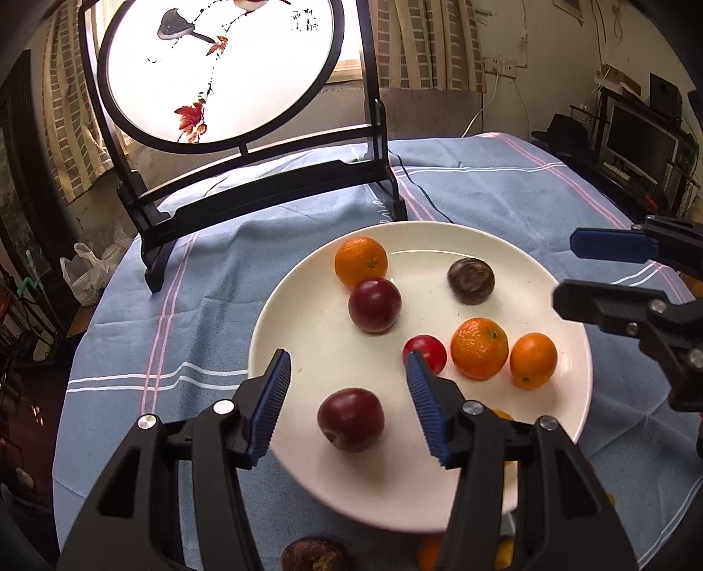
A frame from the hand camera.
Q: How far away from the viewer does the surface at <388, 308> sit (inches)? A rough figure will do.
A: 8 inches
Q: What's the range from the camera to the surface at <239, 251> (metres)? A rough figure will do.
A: 0.30 metres
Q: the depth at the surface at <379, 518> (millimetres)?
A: 98 millimetres
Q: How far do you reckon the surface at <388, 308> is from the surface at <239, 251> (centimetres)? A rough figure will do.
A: 20 centimetres
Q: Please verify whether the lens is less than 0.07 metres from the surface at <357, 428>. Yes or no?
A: no
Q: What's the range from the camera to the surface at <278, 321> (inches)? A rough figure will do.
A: 8 inches
